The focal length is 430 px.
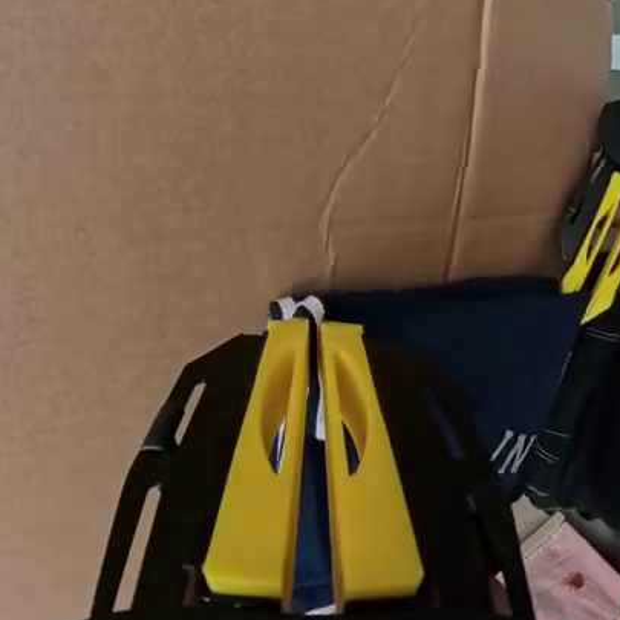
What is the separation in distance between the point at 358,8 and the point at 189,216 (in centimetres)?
11.8

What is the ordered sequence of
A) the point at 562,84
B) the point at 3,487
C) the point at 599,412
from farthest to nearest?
1. the point at 599,412
2. the point at 562,84
3. the point at 3,487

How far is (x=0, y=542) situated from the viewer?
0.555ft

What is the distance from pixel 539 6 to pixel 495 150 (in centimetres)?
11.1

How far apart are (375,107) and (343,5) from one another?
4.9 centimetres

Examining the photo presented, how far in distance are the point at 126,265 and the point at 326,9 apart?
5.29 inches

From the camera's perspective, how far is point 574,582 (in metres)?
1.119

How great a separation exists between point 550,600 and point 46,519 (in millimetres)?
1572

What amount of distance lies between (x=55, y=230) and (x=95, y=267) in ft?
0.070

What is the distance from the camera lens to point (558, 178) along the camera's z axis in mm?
302

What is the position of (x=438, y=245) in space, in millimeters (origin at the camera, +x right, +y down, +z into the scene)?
(77, -39, 250)

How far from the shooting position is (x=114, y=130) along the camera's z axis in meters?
0.138

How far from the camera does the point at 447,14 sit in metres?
0.188

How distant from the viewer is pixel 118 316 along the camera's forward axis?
0.166m

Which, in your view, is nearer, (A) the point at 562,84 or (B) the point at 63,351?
(B) the point at 63,351

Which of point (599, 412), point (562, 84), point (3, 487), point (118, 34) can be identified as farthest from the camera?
point (599, 412)

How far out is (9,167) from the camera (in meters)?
0.123

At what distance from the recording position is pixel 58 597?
0.660ft

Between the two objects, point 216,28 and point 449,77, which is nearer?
point 216,28

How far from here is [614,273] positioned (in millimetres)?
271

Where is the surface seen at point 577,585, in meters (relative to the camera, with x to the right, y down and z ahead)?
(0.914, 0.917, 1.106)

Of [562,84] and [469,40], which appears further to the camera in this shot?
[562,84]

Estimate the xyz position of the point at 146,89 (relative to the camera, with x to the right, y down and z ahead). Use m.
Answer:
(-0.058, -0.080, 0.137)
